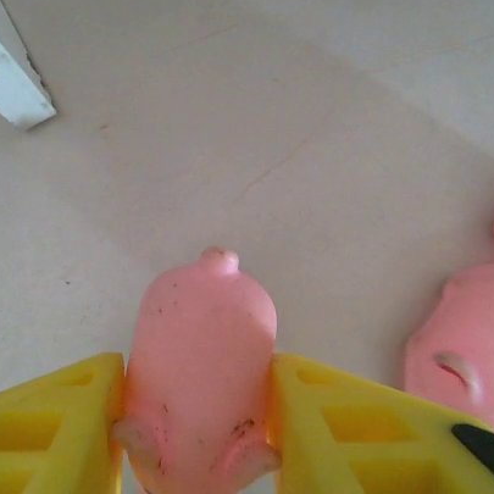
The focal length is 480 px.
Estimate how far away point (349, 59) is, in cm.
14.4
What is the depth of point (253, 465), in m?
0.080
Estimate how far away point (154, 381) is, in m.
0.085
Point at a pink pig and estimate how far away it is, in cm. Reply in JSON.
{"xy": [192, 429], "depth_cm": 8.1}
